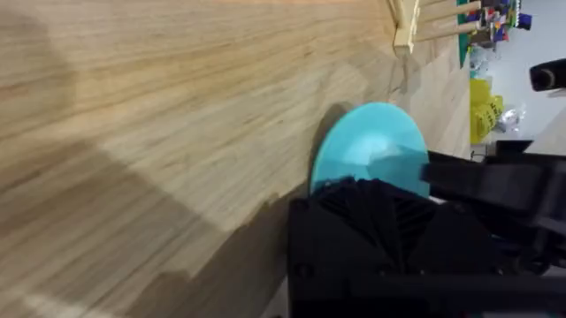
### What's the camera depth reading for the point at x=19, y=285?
7.8 cm

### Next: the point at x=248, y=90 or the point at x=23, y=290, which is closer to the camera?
The point at x=23, y=290

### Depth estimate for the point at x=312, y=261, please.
13.1 cm

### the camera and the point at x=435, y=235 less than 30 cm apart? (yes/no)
Yes

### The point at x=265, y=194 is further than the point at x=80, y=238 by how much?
6.8 cm

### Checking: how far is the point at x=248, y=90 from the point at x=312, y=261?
7.9 cm

